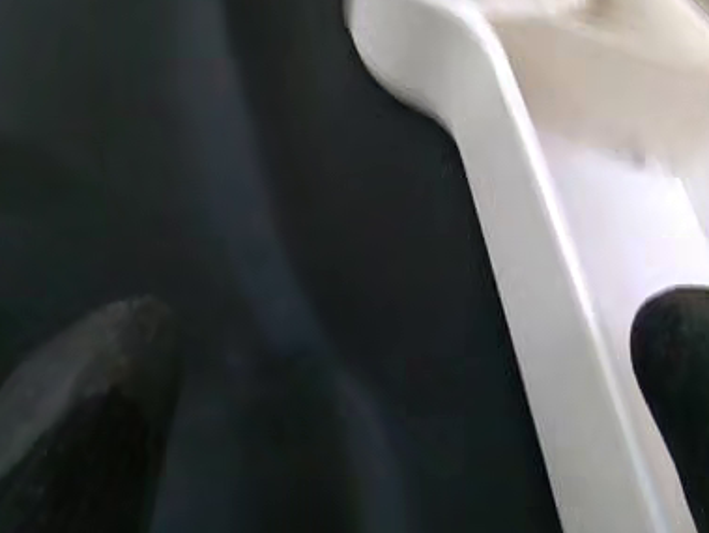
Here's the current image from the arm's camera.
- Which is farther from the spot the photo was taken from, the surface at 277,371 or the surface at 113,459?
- the surface at 277,371
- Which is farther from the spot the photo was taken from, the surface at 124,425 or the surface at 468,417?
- the surface at 468,417
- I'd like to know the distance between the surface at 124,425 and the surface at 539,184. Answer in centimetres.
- 12.7 cm
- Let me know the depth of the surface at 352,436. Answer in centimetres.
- 18.1 cm
